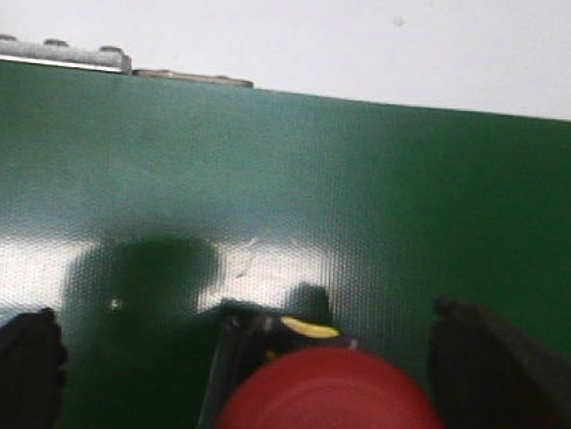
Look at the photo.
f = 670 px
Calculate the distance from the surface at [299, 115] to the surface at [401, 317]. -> 61 mm
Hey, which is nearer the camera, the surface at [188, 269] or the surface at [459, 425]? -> the surface at [459, 425]
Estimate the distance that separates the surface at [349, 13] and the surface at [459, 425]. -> 188 mm
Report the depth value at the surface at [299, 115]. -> 182 mm
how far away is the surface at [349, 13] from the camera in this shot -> 261 mm
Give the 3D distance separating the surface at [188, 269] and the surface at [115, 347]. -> 27 mm
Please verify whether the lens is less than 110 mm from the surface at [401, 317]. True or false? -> false
